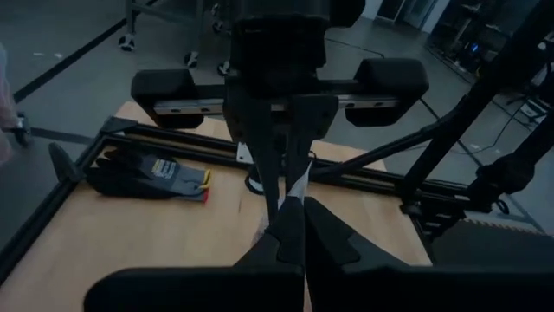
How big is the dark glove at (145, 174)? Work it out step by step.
Real span ≈ 22.3 cm
Edges: (88, 169), (209, 180)
Span in the image = √((209 − 88)² + (180 − 169)²) = 121 px
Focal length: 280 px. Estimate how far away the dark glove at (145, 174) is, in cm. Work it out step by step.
Depth = focal length × real span ÷ span in the image = 280 × 22.3 ÷ 121 = 51.6 cm
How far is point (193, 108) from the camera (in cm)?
18.6
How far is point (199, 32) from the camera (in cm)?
265.2
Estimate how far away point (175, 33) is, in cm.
317.9
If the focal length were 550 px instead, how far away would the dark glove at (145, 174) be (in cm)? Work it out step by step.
Depth = focal length × real span ÷ span in the image = 550 × 22.3 ÷ 121 = 101.4 cm
